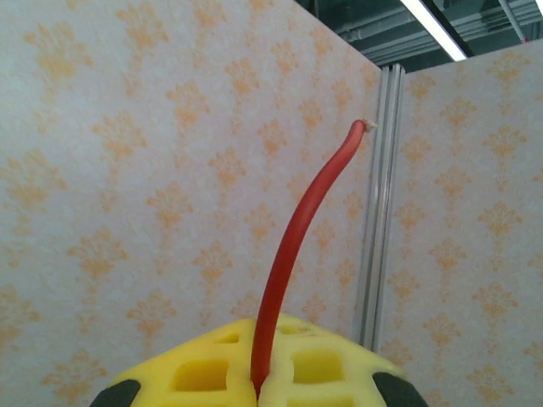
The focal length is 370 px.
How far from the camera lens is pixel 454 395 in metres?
0.58

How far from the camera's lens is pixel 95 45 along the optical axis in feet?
1.18

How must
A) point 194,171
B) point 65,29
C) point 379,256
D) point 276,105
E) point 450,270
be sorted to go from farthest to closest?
point 379,256 > point 450,270 > point 276,105 > point 194,171 > point 65,29

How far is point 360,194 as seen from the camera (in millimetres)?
682

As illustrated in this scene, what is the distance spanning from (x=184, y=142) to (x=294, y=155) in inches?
7.52

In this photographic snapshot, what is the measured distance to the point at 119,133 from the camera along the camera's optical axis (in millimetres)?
379

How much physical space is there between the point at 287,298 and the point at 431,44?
3.09 metres

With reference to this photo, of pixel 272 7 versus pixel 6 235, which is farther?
pixel 272 7

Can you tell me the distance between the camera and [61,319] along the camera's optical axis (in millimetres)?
344

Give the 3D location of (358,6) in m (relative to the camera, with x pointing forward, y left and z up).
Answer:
(2.867, -0.686, 1.555)

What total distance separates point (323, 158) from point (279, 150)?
0.332 ft

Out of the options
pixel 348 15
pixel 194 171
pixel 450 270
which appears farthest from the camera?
pixel 348 15

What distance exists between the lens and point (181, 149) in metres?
0.43

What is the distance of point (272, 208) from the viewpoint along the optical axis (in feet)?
1.75

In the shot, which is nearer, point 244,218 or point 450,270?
point 244,218

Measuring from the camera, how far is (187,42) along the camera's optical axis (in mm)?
432

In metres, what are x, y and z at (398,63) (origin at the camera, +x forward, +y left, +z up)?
(3.346, -1.161, 1.283)

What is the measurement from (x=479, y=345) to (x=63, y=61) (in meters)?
0.66

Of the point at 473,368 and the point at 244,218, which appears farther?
the point at 473,368

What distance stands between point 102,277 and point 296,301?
0.988 ft

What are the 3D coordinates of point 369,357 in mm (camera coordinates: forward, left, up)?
(70, -19, -29)

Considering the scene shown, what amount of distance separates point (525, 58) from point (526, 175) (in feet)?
0.61

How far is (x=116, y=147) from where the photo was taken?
14.83 inches
